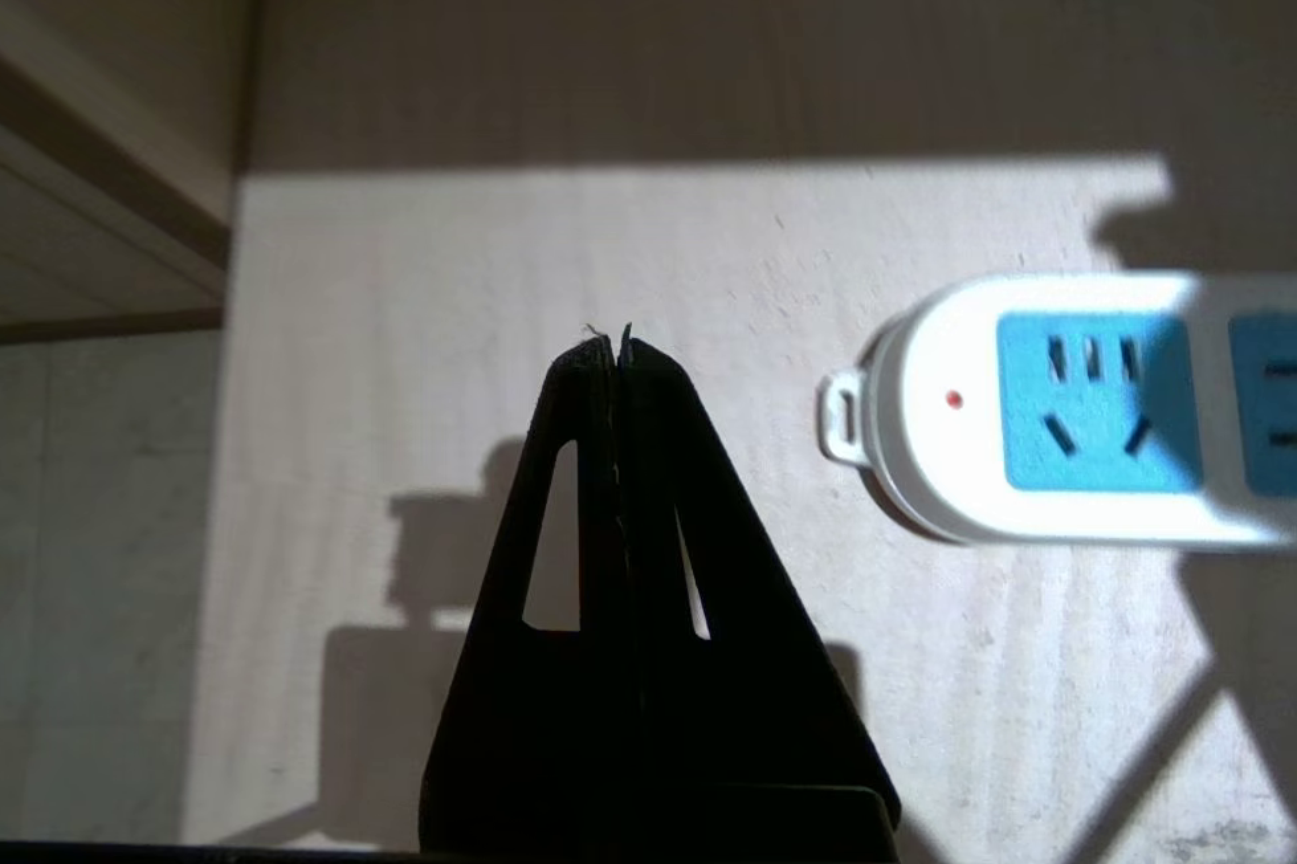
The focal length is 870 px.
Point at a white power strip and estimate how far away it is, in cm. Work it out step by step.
Location: (1120, 408)
Opposite edges: (1098, 544), (1103, 273)
Apparent size = √((1103 - 1098)² + (544 - 273)²) = 271 px
True size ≈ 5.5 cm
Distance = focal length · true size / apparent size = 870 · 5.5 / 271 = 17.7 cm
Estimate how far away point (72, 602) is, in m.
0.93
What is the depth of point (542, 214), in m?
0.21
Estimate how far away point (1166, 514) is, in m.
0.16
